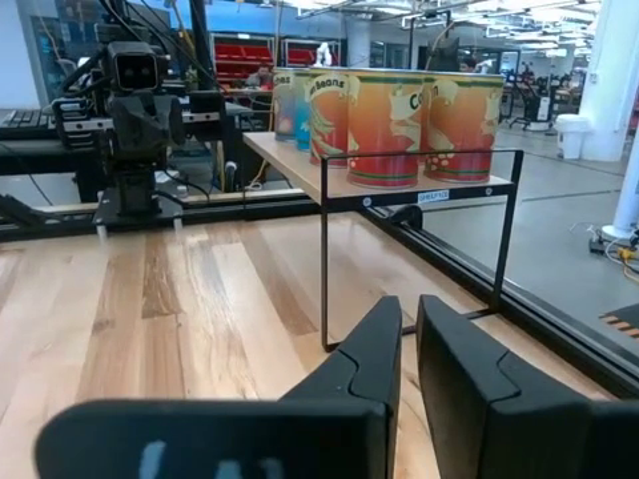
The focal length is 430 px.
Pixel (72, 182) lies at roughly 110.3 centimetres from the camera.
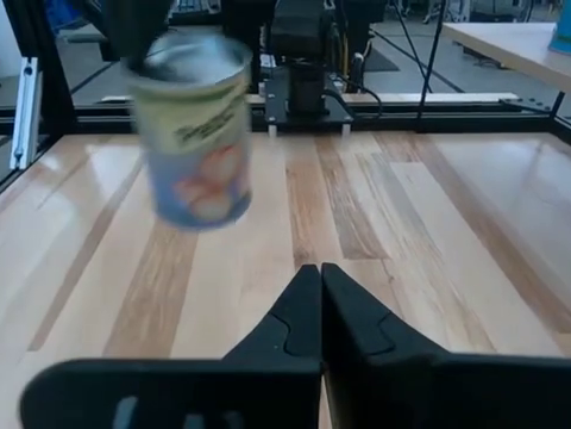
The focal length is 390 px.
Pixel (562, 104) lies at roughly 60.1 centimetres from the camera.
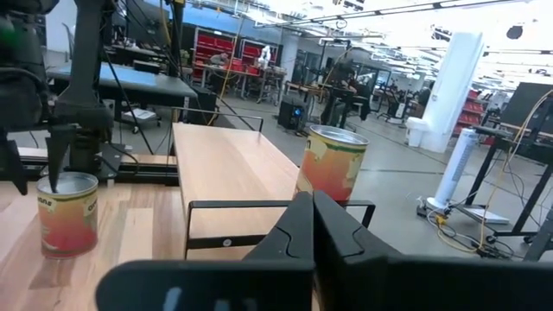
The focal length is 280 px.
Pixel (82, 47) lies at roughly 52.2 centimetres from the camera.
